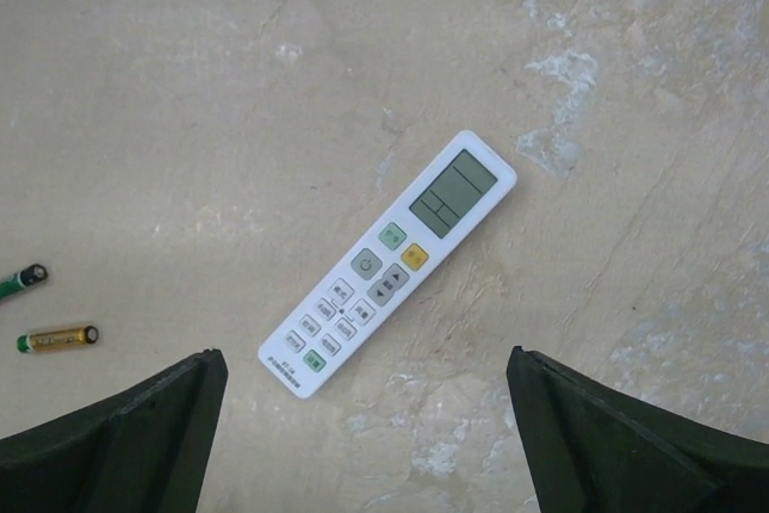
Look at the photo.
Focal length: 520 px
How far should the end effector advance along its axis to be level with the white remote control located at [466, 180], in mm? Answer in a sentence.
The along-axis distance from the fingertips to the white remote control located at [466, 180] works out to 108 millimetres.
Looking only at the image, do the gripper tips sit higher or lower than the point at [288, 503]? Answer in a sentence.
In the image, the gripper tips appear higher than the point at [288, 503].
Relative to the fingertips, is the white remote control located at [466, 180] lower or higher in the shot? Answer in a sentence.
In the shot, the white remote control located at [466, 180] appears higher than the fingertips.
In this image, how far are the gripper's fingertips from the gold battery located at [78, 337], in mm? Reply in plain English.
Straight-line range from the fingertips to the gold battery located at [78, 337]: 202 millimetres.
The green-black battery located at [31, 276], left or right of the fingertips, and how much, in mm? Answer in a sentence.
In the left-right direction, the green-black battery located at [31, 276] is displaced from the claw by 182 millimetres to the left.
